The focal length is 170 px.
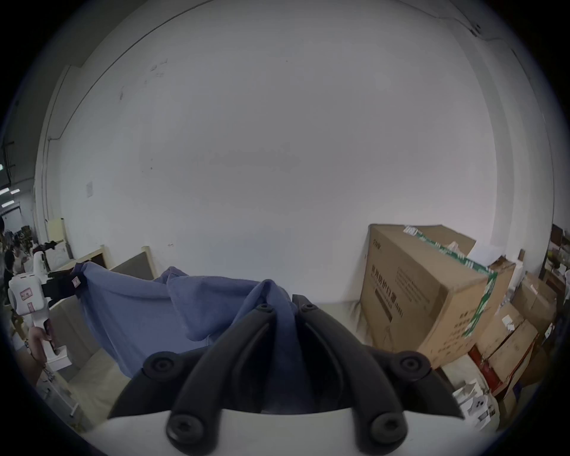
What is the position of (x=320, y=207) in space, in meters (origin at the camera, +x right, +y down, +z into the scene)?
(0.181, -0.104, 0.846)

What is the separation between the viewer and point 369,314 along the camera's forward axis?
768mm

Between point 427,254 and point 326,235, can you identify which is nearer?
point 427,254

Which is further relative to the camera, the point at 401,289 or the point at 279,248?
the point at 279,248

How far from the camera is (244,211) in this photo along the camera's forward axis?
88.5cm

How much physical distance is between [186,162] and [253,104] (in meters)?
0.503

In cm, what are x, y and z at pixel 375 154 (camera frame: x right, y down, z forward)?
(46.9, -38.5, 74.2)

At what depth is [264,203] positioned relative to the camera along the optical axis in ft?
2.837

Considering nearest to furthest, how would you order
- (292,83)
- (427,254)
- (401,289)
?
1. (427,254)
2. (401,289)
3. (292,83)

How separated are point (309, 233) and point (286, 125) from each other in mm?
573

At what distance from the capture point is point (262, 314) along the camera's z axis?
3.29 inches

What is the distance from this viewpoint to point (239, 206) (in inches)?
34.69

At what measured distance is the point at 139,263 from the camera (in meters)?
0.900

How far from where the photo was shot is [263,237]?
0.914 metres

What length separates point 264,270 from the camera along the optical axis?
3.170 feet

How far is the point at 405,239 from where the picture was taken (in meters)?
0.605

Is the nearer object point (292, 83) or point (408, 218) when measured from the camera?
point (292, 83)

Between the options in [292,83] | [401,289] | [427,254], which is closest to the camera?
[427,254]

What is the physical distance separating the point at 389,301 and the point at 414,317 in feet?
0.631

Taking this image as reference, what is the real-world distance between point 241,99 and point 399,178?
960 mm

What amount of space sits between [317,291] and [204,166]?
98.9cm

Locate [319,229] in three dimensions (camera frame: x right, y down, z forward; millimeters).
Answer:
(184, 4, 875)

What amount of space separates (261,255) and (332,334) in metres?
0.899
